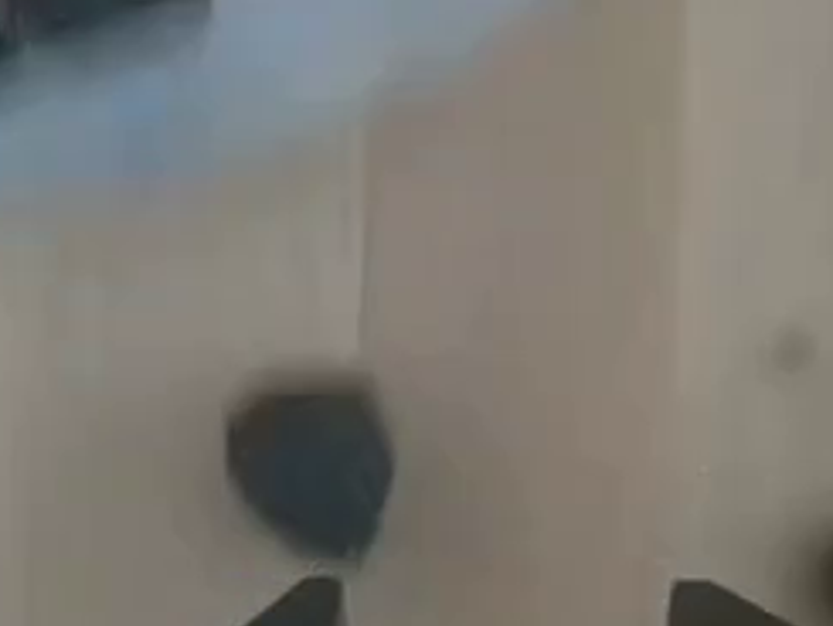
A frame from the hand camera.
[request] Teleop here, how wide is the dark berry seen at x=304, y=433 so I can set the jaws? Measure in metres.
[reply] That'd be about 0.024m.
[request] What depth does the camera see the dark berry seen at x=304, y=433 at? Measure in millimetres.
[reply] About 157mm.
